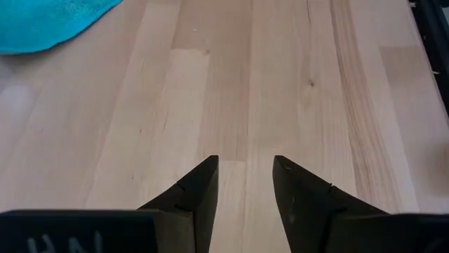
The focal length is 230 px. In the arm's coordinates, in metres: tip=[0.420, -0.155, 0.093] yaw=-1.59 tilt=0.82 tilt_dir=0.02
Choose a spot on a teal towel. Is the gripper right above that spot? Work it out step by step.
Teal towel: pixel (39, 22)
Spot straight below the gripper: (244, 202)
Error right in the picture ≈ -0.259 m
Error up in the picture ≈ 0.227 m
Picture right, in the arm's axes = (cos(yaw), sin(yaw)) = (cos(-1.59), sin(-1.59)) = (-0.019, -1.000)
Picture up, in the arm's axes = (-sin(yaw), cos(yaw)) = (1.000, -0.019)
Move = error right × picture right + error up × picture up = -0.259 × (-0.019, -1.000) + 0.227 × (1.000, -0.019) = (0.232, 0.255) m
New position = tip + move = (0.420, -0.155) + (0.232, 0.255) = (0.652, 0.100) m
Length of the move = √(0.232² + 0.255²) = 0.345 m
Lined up (within 0.02 m)? 0.345 ≥ 0.02, so no
